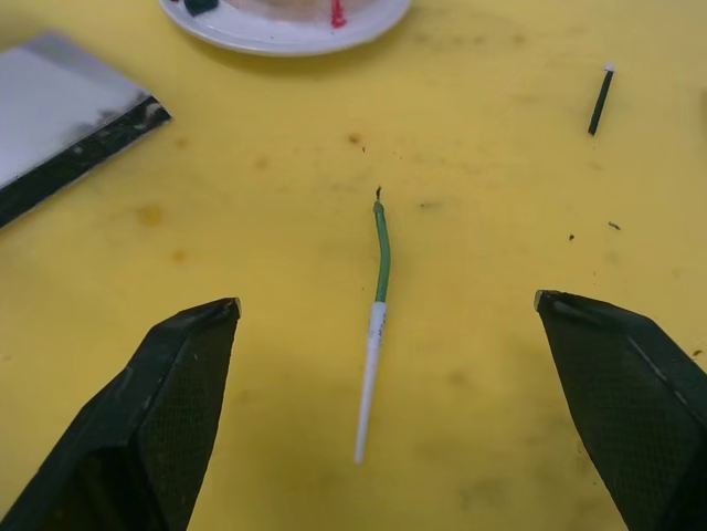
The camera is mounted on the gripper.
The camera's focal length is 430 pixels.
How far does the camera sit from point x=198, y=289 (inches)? 5.2
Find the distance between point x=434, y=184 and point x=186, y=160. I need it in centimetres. 9.2
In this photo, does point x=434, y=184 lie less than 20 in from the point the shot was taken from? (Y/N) Y
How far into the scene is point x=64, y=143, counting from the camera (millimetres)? 151
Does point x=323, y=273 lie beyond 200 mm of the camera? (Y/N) N
